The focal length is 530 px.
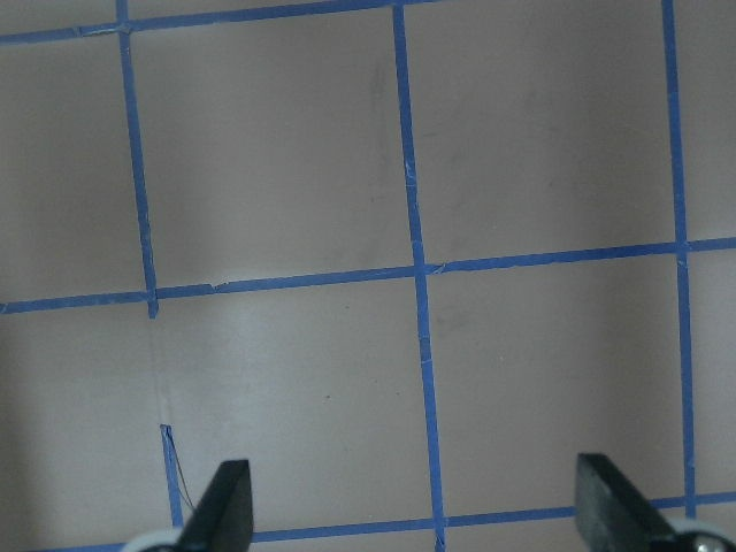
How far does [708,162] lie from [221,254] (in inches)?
17.58

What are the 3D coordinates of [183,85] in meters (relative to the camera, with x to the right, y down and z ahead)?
(-0.166, -0.169, 0.475)

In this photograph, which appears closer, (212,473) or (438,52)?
(438,52)

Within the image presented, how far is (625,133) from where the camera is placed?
0.476 m

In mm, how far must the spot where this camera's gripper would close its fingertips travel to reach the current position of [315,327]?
338

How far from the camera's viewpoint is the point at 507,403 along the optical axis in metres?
0.496

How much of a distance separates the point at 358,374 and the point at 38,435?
0.308 metres

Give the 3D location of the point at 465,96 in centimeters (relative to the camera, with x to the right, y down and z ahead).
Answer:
(8.4, -16.0, 47.4)

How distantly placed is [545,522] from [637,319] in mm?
210

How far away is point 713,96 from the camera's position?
1.549ft

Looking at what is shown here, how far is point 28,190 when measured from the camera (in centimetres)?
48.4

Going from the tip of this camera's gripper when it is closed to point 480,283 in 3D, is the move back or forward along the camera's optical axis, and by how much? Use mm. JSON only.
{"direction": "forward", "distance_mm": 327}

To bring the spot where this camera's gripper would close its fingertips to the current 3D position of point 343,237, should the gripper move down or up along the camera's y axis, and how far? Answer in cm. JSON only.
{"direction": "up", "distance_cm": 9.3}

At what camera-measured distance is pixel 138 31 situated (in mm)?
472

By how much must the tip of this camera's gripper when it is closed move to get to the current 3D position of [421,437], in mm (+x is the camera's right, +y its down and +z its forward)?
(36, 93, 339)

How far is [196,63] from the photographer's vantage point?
474 millimetres

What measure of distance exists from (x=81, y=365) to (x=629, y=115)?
1.798 ft

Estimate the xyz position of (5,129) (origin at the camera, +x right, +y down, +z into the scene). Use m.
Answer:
(-0.330, -0.132, 0.480)

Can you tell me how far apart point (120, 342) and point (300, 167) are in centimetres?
23.2

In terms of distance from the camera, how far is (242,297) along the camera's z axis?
19.29 inches

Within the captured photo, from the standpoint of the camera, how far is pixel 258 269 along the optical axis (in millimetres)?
488

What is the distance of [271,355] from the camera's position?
0.494 meters

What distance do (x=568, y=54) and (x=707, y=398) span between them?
0.339 m
